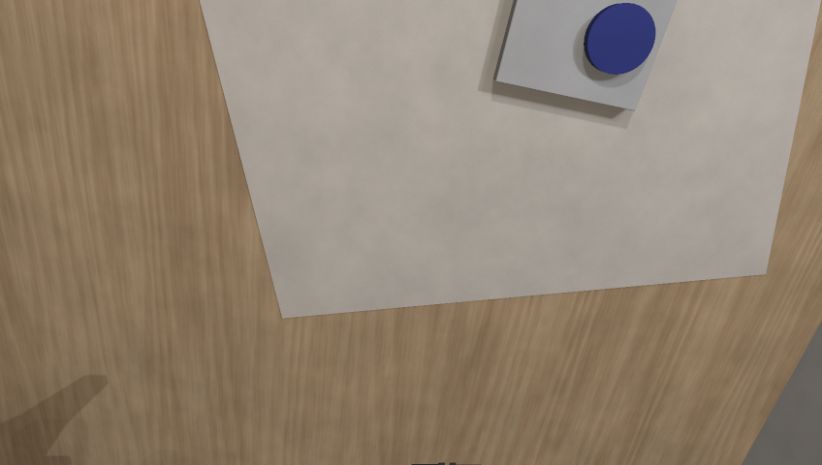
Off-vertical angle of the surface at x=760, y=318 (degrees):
90°
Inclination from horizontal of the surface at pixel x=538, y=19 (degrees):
0°
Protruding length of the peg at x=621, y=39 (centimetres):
0.8 cm
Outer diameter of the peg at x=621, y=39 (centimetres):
4.4 cm
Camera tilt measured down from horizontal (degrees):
66°
